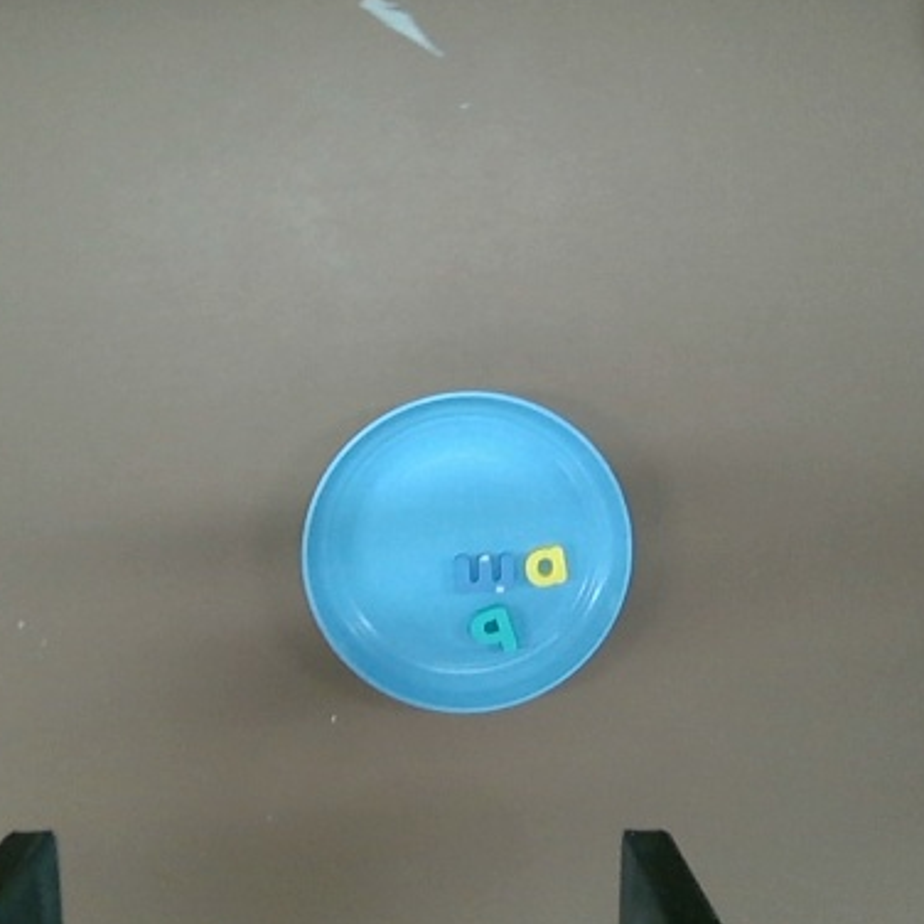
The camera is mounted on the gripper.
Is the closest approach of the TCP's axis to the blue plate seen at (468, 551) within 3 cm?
no
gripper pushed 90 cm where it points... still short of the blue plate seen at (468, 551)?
no
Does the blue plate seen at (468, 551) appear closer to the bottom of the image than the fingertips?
no
